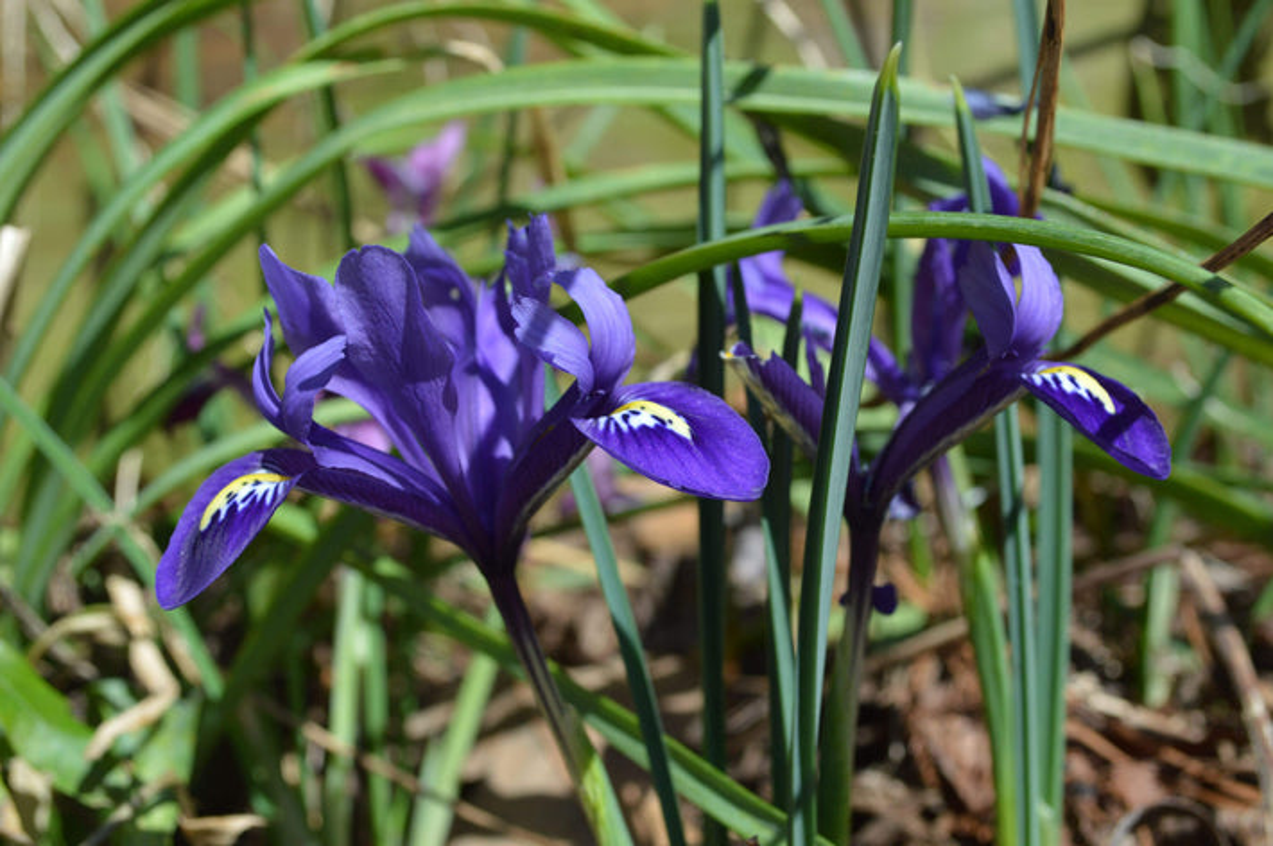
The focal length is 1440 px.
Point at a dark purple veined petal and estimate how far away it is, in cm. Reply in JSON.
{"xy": [400, 359], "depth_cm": 15.6}
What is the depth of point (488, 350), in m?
0.169
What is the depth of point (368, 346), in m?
0.154
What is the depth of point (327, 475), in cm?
15.2
